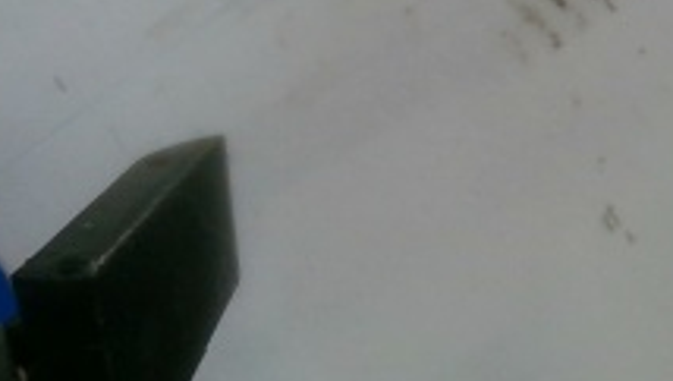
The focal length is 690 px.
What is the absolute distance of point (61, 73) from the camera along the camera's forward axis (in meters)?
0.251

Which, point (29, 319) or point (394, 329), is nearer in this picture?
point (29, 319)

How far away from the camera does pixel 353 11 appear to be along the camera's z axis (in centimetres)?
23.1

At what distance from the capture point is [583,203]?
0.760 ft

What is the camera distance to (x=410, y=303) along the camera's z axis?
248 millimetres

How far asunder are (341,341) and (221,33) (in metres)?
0.118

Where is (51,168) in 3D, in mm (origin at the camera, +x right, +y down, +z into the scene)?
(-101, -8, 258)

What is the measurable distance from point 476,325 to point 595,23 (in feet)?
0.375

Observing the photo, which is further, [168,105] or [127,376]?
[168,105]

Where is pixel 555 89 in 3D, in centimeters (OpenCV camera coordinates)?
(7.5, -3.4, 22.6)

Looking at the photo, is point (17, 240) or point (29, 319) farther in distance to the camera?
point (17, 240)

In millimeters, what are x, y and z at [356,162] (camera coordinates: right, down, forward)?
(8, -10, 241)

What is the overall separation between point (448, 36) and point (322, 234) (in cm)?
8.3

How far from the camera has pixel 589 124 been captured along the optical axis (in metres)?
0.226

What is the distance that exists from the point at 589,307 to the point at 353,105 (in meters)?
0.111

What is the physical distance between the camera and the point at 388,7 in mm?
229

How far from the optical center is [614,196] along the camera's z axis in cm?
22.9

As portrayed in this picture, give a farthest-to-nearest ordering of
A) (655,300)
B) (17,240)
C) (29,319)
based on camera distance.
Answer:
(17,240)
(655,300)
(29,319)

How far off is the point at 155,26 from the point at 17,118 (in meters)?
0.061

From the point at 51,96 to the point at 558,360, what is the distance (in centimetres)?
20.4

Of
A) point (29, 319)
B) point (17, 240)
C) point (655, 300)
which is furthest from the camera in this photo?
point (17, 240)

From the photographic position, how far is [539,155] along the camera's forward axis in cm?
23.1

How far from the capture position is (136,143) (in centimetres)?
25.1
